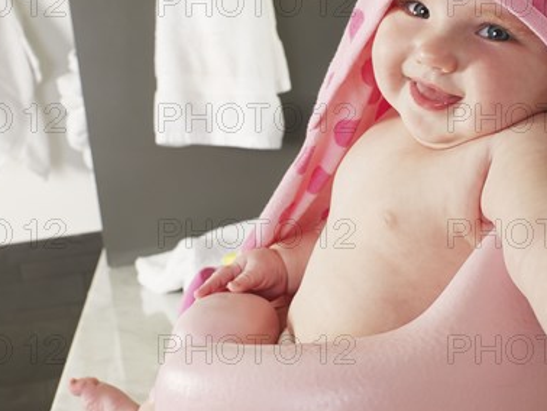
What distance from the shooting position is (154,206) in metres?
2.37

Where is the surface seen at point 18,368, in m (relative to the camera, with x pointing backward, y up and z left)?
(-2.11, -0.30, 0.47)

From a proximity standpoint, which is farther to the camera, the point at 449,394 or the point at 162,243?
the point at 162,243

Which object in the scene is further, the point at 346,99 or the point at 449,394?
the point at 346,99

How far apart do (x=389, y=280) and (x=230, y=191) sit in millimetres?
1377

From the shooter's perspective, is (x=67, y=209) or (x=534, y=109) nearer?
(x=534, y=109)

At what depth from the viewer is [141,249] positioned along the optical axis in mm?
2403

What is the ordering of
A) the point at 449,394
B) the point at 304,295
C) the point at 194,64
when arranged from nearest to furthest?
the point at 449,394
the point at 304,295
the point at 194,64

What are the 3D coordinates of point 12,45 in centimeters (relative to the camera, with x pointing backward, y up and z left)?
(-308, 43, 70)

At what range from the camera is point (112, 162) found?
92.4 inches

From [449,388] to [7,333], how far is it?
1.62 metres

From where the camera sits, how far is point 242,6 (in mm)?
2168

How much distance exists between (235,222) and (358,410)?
153 cm

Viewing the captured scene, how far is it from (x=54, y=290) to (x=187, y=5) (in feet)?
2.68

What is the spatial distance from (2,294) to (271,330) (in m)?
1.70

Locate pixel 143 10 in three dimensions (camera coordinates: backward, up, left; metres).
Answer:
(-2.28, 0.39, 0.26)

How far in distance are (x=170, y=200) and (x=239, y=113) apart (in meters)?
0.26

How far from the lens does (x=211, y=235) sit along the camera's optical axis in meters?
2.17

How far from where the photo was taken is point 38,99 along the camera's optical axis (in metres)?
3.20

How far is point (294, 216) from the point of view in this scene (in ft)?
4.09

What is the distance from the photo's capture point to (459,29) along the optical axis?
960 millimetres

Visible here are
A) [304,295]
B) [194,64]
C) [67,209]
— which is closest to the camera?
[304,295]

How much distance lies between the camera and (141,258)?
2330 millimetres
